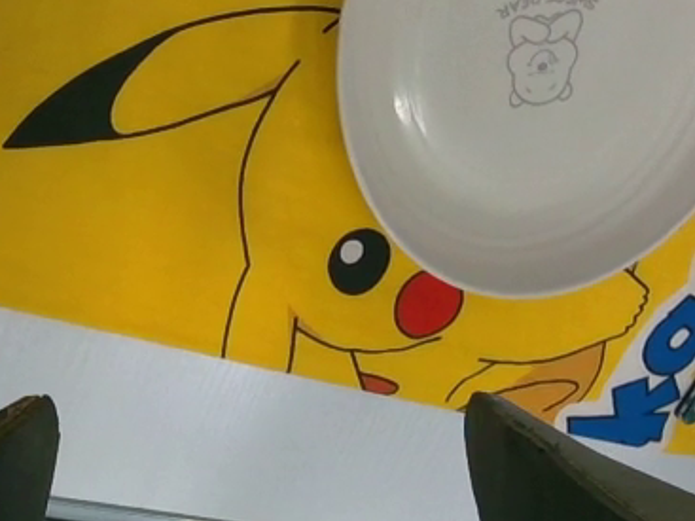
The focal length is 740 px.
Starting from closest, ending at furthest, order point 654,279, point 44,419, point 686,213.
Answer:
point 44,419
point 686,213
point 654,279

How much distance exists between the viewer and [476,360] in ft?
1.21

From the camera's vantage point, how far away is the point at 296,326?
0.32m

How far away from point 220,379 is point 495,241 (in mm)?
135

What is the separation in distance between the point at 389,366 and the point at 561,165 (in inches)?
4.61

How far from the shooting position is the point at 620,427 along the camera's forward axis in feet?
1.40

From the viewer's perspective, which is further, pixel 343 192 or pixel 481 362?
pixel 481 362

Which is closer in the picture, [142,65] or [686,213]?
[142,65]

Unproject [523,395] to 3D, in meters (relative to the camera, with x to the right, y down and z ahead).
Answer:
(0.089, 0.070, 0.389)

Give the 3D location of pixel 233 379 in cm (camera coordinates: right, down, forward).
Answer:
(-5.1, 5.3, 32.2)

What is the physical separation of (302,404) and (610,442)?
192mm

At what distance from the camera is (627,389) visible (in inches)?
16.40

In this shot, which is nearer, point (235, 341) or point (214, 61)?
point (214, 61)

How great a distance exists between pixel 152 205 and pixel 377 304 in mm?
111

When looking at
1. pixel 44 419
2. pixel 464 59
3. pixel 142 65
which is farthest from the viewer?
pixel 464 59

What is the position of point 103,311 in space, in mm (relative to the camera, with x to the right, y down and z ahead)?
(-98, 20, 286)

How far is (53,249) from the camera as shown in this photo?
0.27 m

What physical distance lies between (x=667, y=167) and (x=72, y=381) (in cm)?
27.7

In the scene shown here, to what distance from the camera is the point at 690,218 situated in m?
0.39

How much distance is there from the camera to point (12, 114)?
0.25 meters

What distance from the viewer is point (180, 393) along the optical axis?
0.32m

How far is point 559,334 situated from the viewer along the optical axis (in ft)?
1.26
